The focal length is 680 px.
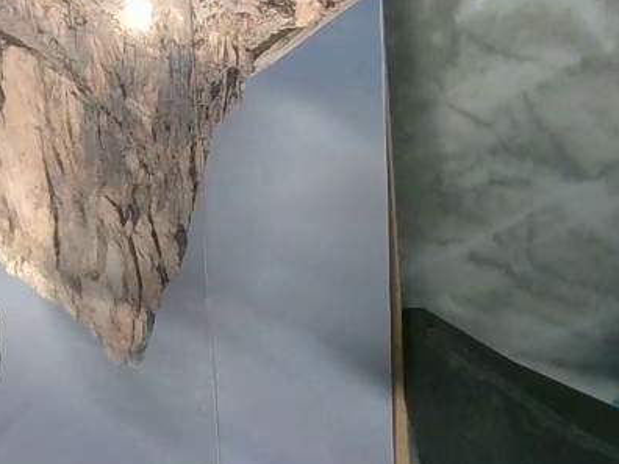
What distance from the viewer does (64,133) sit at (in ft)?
0.46

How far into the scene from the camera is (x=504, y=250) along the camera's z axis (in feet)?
0.47

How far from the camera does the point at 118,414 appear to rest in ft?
0.63

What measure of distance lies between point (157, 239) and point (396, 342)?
0.193 ft

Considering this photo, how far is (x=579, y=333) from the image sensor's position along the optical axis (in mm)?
150

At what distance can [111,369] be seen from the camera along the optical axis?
0.18m

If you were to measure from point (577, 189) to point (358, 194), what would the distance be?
0.04m

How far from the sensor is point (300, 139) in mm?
135

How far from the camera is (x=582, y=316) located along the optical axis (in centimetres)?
14.8

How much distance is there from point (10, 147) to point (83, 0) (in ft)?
0.13

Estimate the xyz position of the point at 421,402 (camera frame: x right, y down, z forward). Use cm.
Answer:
(2.1, 3.2, 13.3)

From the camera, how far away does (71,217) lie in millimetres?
152

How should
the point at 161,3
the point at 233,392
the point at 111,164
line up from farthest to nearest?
the point at 233,392, the point at 111,164, the point at 161,3

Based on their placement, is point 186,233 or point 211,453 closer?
point 186,233

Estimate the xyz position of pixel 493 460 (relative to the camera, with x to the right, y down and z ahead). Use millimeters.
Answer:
(25, 32, 99)

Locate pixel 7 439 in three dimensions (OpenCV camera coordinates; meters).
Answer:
(-0.101, 0.069, 0.214)

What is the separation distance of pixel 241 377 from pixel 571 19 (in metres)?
0.11

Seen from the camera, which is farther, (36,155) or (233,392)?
(233,392)

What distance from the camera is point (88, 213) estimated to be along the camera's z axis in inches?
5.95

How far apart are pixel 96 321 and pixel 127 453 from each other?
2.14 inches

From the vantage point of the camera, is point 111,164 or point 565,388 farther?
point 111,164

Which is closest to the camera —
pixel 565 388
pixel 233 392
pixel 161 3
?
pixel 565 388

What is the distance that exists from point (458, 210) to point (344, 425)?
65 millimetres
